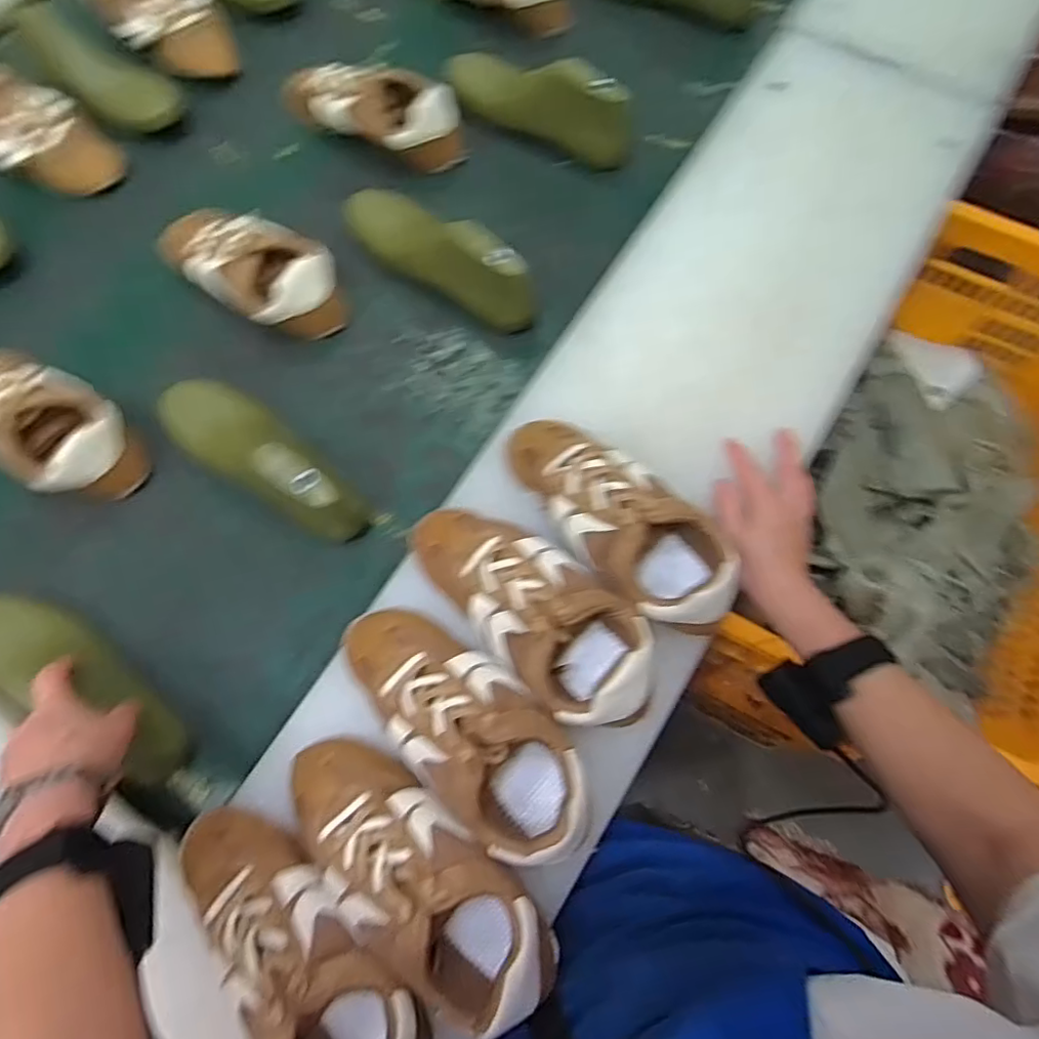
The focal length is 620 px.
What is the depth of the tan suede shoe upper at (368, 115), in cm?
68.7
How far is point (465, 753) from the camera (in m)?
0.405
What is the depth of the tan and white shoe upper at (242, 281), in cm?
62.7
